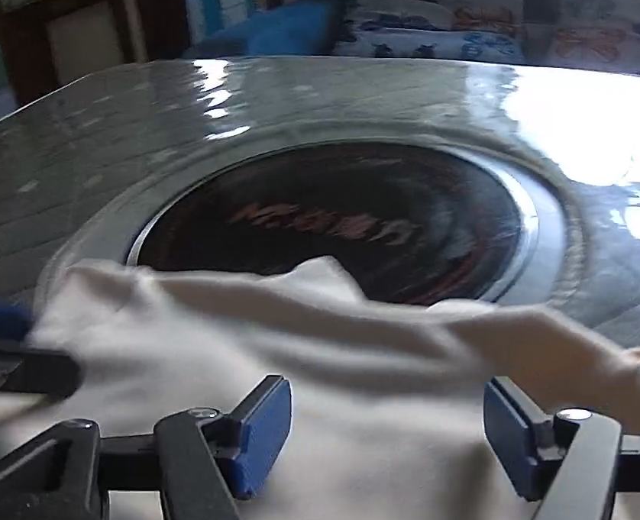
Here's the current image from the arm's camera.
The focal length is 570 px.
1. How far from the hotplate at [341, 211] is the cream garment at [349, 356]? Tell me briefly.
Looks like 15.0 cm.
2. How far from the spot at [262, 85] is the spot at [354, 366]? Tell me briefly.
Looks like 44.5 cm.
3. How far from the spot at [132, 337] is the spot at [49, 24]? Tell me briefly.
Looks like 308.6 cm.
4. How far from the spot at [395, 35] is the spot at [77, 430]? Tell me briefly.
Looks like 178.5 cm.
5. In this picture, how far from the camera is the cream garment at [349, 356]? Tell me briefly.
Around 20.0 cm.
